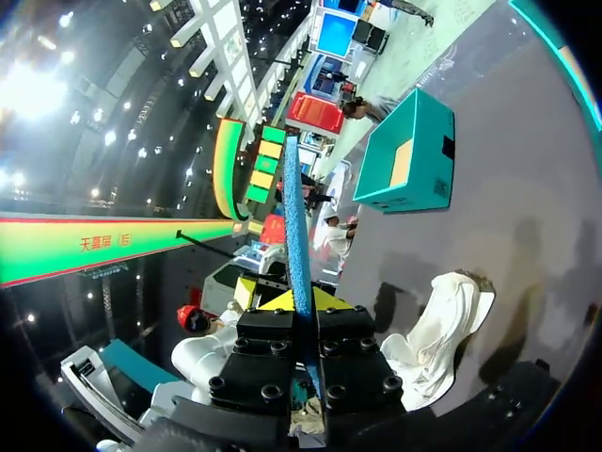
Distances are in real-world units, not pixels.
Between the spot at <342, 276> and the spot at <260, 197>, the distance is 7261 mm.
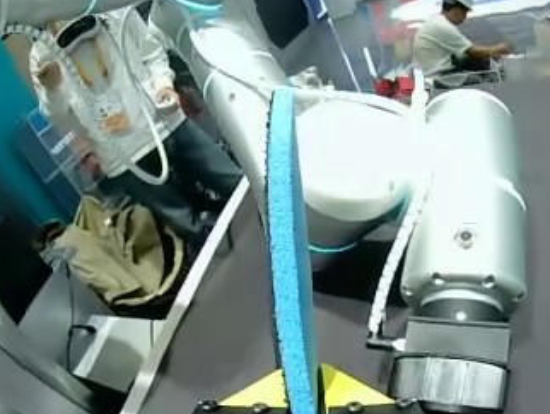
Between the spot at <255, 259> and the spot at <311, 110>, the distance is 282 mm.
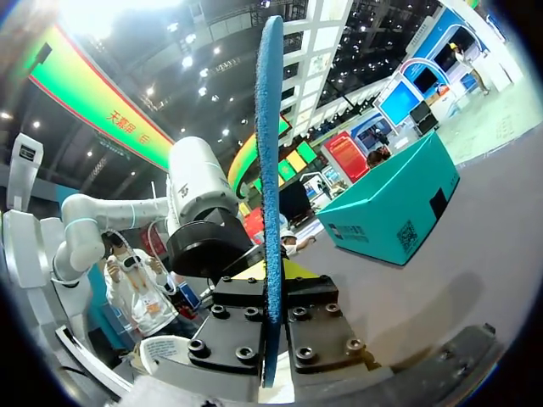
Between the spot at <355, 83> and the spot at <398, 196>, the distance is 9808 mm.
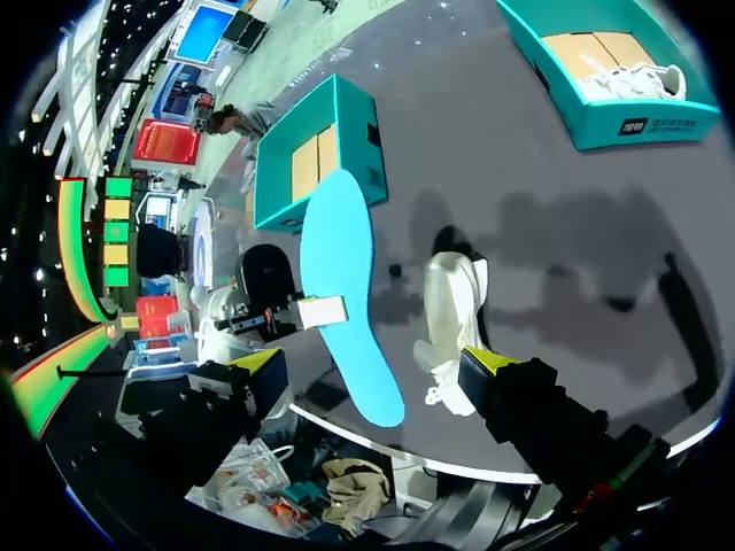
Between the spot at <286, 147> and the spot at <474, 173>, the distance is 606 mm.
